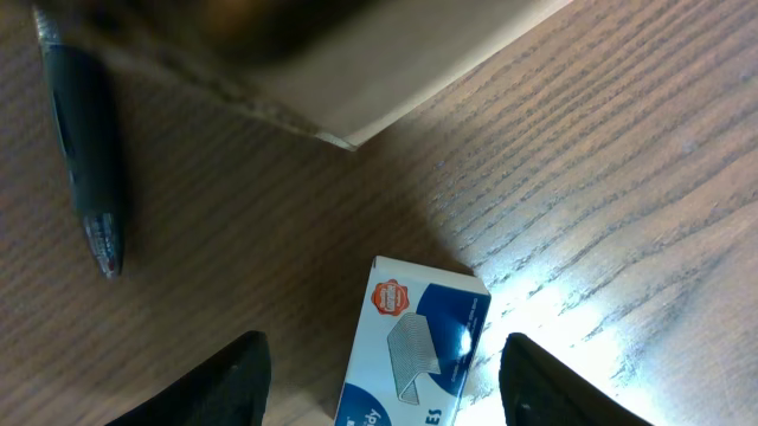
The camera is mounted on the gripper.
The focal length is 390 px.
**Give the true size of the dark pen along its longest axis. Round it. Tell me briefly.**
I'd guess 0.06 m.

